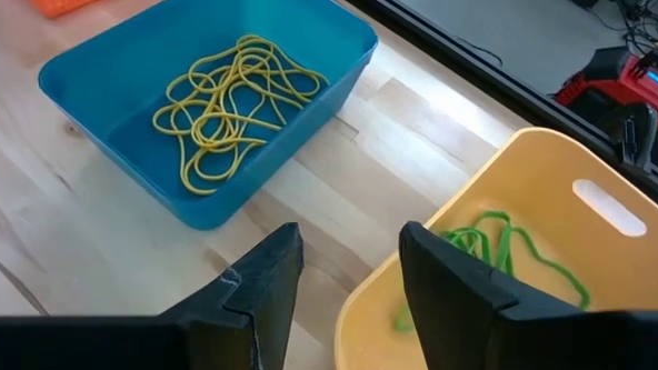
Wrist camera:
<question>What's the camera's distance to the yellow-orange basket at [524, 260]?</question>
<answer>Roughly 26.8cm</answer>
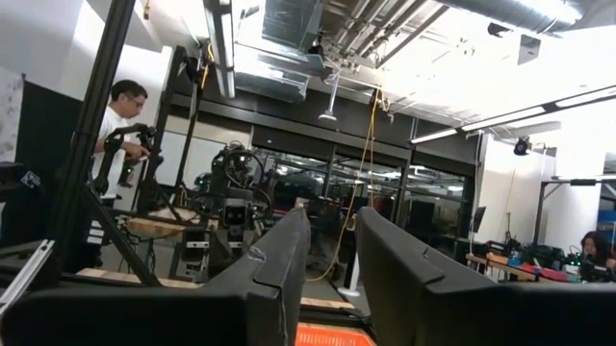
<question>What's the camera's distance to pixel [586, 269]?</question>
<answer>Roughly 287.0cm</answer>
